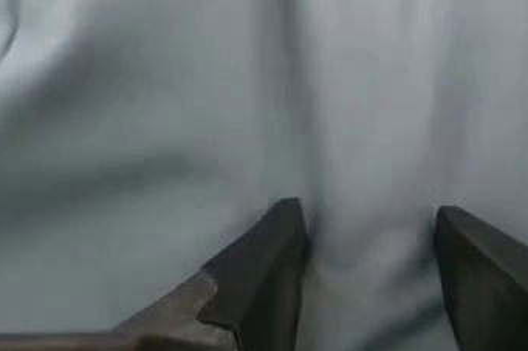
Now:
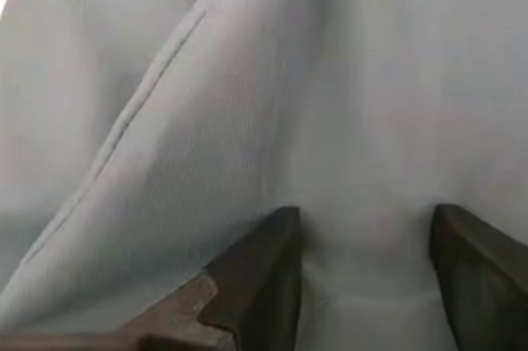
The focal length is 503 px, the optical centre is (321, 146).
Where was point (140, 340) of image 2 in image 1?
on the gripper
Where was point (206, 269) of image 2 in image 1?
on the gripper
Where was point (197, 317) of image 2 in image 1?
on the gripper
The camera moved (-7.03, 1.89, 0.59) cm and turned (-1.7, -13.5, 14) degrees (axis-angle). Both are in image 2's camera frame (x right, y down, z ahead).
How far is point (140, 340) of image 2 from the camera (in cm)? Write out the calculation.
In image 1: it moves with the camera, so can't triangulate
Depth ~ 3.6 cm
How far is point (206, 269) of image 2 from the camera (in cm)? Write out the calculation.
In image 1: it moves with the camera, so can't triangulate
Depth ~ 7.6 cm
